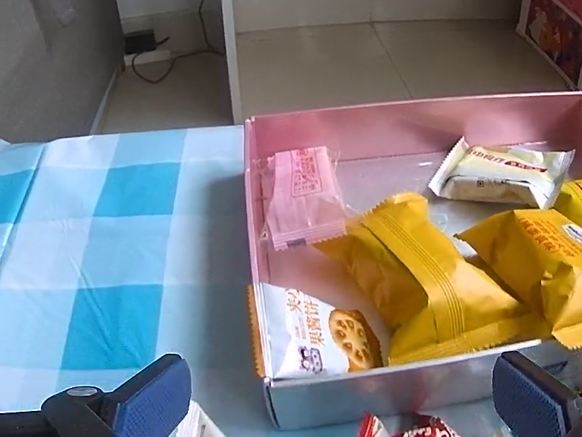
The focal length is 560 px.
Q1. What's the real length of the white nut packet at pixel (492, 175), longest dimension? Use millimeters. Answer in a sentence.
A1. A ruler laid along the white nut packet at pixel (492, 175) would read about 83 mm.

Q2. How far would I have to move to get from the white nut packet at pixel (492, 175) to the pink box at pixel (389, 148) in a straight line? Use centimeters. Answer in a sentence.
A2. distance from the white nut packet at pixel (492, 175) to the pink box at pixel (389, 148) is roughly 8.1 cm

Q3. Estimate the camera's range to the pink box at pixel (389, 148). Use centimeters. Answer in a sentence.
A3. Along the camera's viewing axis, the pink box at pixel (389, 148) is 38.8 cm out.

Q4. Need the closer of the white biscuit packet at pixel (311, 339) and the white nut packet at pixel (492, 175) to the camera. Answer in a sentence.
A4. In the comparison between the white biscuit packet at pixel (311, 339) and the white nut packet at pixel (492, 175), the closer to the camera is the white biscuit packet.

